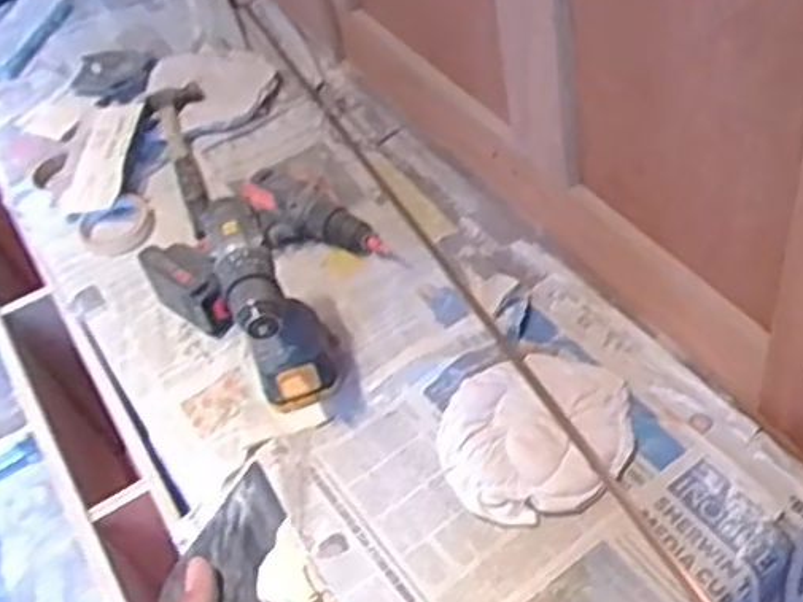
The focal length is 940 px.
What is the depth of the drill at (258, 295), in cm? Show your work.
Edge pixels: (219, 198), (313, 402)
Real span ≈ 23.2 cm
Span in the image = √((313 − 219)² + (402 − 198)²) = 225 px
Depth = focal length × real span / span in the image = 940 × 23.2 / 225 = 96.9 cm
